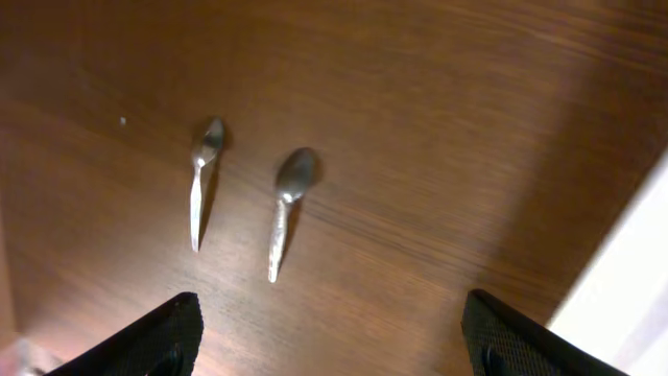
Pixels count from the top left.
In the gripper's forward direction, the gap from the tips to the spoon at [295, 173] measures 17.0 centimeters.
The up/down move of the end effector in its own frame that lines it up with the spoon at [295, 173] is 3.3 centimeters down.
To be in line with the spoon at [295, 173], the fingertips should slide 3.0 centimeters to the left.
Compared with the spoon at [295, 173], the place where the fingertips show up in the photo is lower.
